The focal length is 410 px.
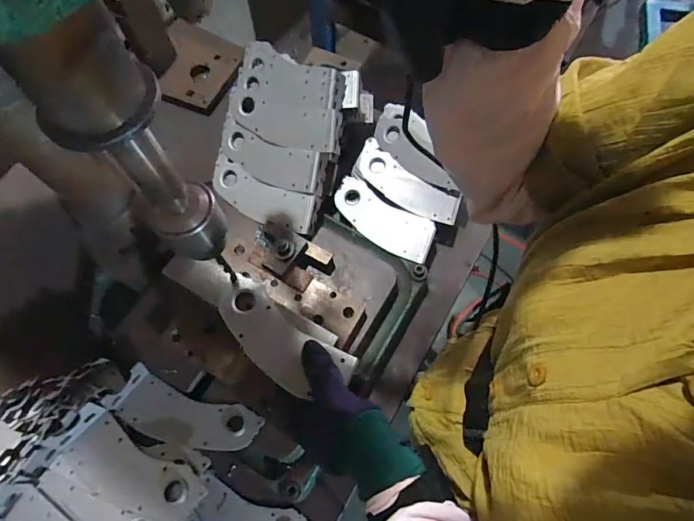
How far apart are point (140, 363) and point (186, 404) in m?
0.081

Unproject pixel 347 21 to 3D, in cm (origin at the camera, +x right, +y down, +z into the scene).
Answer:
(0.1, -73.6, 127.9)

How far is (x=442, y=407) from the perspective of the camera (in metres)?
0.417

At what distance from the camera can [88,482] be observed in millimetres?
464

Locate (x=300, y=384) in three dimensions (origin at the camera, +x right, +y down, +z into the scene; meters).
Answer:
(-0.048, 0.128, 0.428)

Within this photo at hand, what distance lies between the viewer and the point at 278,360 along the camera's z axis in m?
0.438

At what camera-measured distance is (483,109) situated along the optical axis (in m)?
0.262

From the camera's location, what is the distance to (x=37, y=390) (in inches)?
21.78

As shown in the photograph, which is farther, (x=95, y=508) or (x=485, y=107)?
(x=95, y=508)

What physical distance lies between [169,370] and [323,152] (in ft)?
1.211

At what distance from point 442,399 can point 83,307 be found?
0.535 metres

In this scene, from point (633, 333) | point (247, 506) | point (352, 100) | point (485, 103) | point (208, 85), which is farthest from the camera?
point (208, 85)

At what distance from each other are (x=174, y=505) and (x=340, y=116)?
53.1 centimetres

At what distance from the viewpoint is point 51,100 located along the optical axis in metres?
0.189

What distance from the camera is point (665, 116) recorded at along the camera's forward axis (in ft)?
0.768

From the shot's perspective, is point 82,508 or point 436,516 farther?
point 82,508

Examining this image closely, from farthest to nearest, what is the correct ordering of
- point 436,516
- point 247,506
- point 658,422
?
1. point 247,506
2. point 436,516
3. point 658,422

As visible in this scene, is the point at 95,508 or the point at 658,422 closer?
the point at 658,422

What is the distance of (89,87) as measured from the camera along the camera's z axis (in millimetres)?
193

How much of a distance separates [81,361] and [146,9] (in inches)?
23.75

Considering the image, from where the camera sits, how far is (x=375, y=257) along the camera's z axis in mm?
615

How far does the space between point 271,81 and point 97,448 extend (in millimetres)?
547

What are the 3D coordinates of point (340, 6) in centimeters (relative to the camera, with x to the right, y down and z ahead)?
(-1.8, -74.5, 121.8)
